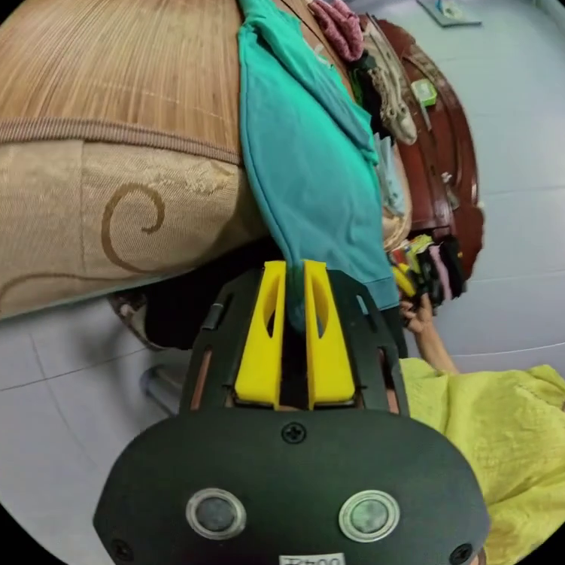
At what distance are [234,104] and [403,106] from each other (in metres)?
0.933

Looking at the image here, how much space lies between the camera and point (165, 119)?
0.381 ft

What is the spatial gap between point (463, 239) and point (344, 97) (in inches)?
44.76

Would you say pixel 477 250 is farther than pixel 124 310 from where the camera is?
Yes

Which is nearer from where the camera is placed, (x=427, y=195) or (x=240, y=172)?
(x=240, y=172)

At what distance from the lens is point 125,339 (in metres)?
0.498

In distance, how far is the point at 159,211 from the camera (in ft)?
0.449

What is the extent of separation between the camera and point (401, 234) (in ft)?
3.268

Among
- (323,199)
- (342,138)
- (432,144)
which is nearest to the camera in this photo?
(323,199)

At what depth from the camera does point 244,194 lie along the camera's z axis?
0.620 feet

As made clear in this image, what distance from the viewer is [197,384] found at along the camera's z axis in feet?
0.217

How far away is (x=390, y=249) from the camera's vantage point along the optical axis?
0.977 meters

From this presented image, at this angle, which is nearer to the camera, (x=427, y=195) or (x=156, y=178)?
(x=156, y=178)

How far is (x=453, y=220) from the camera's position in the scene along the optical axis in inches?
39.62

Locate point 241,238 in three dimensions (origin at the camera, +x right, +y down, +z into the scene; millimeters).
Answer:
(-46, -49, 231)

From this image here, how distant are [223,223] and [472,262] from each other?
1512 mm

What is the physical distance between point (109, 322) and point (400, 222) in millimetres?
1263

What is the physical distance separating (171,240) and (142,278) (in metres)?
0.081

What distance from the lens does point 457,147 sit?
0.896 metres

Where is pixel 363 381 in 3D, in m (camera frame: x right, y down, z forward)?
(0.027, 0.034, 0.065)

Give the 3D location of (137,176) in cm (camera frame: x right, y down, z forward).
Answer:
(-9.8, -6.9, 11.2)

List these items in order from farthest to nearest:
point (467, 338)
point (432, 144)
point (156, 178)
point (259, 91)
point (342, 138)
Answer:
point (467, 338), point (432, 144), point (342, 138), point (259, 91), point (156, 178)

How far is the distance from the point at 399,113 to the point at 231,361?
3.531ft
